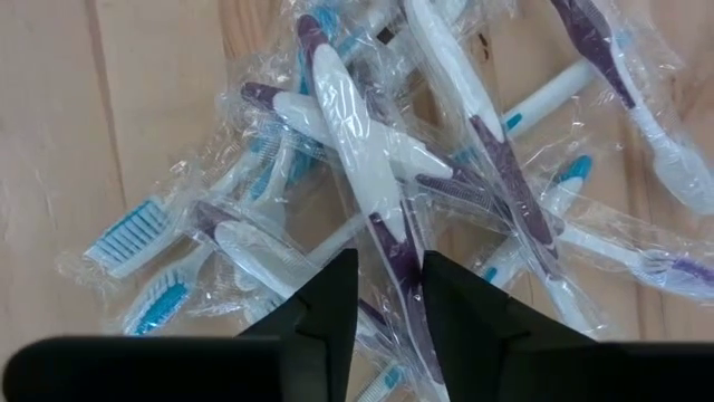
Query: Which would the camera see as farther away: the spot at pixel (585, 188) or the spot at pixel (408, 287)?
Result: spot at pixel (585, 188)
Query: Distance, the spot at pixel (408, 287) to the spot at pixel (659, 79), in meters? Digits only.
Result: 0.135
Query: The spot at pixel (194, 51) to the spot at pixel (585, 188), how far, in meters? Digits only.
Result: 0.160
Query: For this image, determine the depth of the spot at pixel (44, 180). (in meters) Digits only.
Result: 0.129
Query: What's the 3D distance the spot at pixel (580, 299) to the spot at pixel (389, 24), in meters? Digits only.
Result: 0.129
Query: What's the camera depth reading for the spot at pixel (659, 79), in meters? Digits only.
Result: 0.145
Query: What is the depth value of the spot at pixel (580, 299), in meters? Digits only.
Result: 0.143
